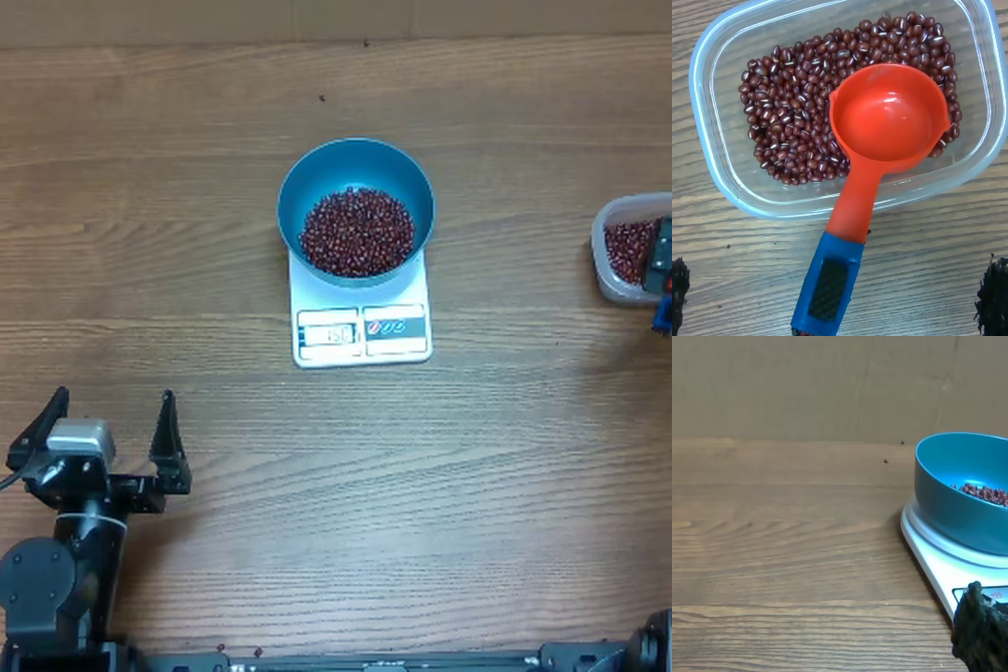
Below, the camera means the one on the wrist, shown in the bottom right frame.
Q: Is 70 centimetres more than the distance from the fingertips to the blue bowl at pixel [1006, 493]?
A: yes
